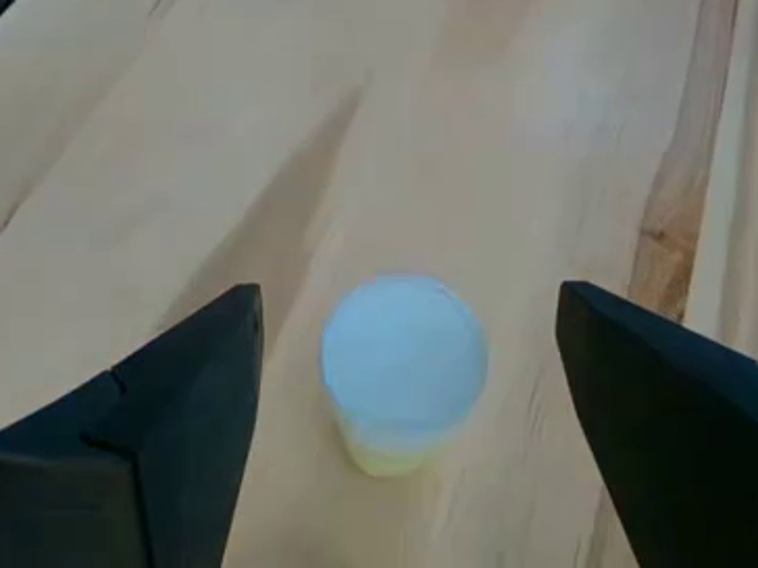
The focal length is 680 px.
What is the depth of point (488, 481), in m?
0.153
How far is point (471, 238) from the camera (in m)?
0.184
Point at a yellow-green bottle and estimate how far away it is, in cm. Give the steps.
Position in the image: (400, 373)
Endpoints: (329, 397), (486, 343)
Size in the image = √((486 - 329)² + (397 - 343)²) = 166 px
True size ≈ 2.6 cm
Distance = focal length × true size / size in the image = 680 × 2.6 / 166 = 10.7 cm
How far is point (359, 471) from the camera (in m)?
0.154
